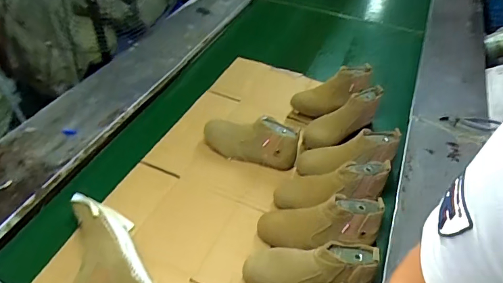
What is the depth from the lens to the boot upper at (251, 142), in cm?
104.5
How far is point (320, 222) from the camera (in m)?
0.818
